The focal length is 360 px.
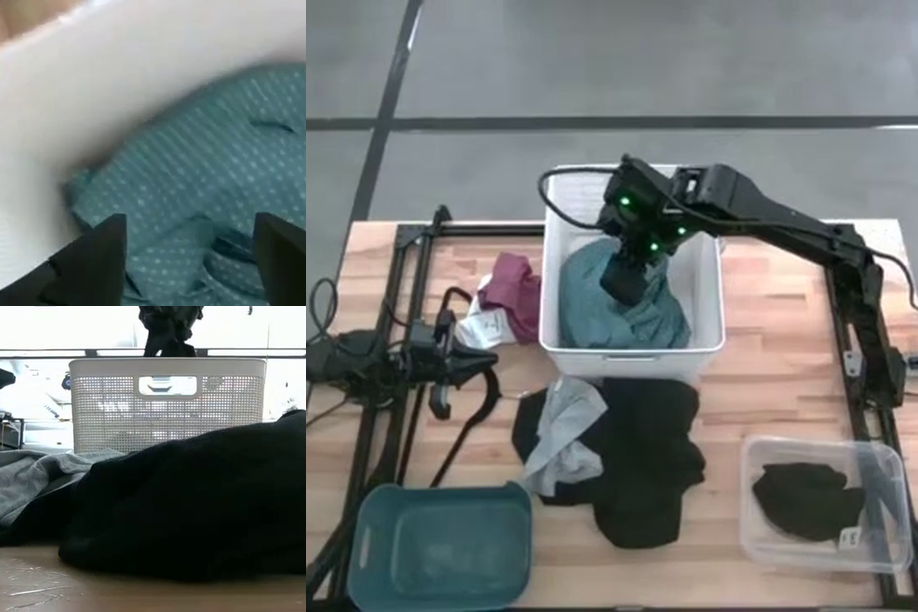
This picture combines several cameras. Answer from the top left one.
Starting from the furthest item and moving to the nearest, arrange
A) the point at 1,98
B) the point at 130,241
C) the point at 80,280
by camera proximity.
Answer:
the point at 130,241, the point at 1,98, the point at 80,280

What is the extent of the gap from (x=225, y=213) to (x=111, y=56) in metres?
0.122

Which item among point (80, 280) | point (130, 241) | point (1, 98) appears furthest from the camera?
point (130, 241)

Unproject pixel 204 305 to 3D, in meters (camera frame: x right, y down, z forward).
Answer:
(0.042, 0.125, 0.290)

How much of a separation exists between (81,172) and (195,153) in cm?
11.7

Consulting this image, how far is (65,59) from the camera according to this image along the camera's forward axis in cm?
19.5

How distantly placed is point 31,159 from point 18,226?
0.055 meters

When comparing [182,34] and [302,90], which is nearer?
[182,34]

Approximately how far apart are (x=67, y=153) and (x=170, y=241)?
11.1 centimetres

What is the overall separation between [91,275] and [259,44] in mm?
225

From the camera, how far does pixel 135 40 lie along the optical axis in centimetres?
20.3

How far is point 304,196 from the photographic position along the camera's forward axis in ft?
0.746

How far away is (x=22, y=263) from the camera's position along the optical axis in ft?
0.774

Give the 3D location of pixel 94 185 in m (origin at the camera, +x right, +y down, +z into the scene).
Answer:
(-0.042, 0.024, 0.268)

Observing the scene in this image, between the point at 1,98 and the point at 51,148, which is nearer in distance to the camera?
the point at 1,98

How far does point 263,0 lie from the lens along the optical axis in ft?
0.694

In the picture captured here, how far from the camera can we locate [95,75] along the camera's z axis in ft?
0.716

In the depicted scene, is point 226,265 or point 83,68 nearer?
point 83,68

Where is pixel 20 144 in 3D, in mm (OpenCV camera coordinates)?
(-91, -6, 254)

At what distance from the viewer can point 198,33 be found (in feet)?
0.715

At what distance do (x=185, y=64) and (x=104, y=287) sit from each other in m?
0.188

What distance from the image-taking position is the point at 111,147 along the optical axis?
0.315m

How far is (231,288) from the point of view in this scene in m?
0.273
